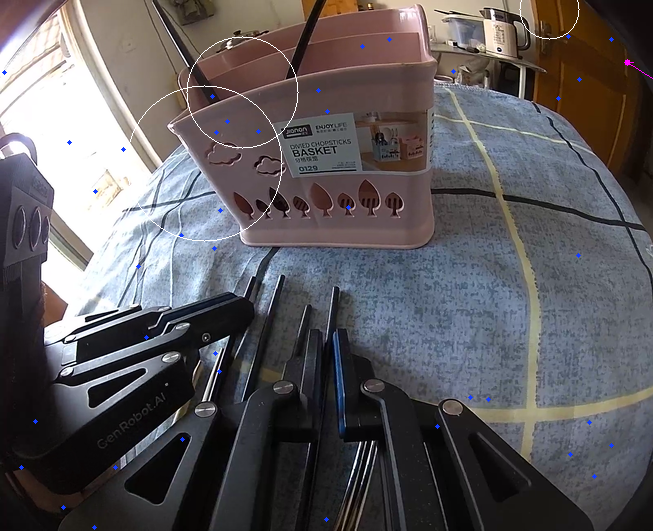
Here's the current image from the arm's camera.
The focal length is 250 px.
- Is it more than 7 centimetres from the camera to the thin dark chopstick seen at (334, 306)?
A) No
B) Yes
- B
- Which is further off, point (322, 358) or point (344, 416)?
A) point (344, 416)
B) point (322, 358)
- B
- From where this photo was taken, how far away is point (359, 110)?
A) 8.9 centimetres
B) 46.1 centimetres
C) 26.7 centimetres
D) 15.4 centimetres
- A
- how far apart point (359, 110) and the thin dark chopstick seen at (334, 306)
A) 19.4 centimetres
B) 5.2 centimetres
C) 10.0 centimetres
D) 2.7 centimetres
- C
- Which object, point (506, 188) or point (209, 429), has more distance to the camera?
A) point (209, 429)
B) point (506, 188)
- B
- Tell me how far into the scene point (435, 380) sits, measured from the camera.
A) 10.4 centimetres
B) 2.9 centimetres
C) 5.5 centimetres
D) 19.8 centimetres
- A
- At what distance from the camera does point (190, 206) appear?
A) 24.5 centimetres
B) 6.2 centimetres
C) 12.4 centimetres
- A
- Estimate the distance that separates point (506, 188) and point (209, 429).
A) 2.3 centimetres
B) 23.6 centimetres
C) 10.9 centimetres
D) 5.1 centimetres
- B
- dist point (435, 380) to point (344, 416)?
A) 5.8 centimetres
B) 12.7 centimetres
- A
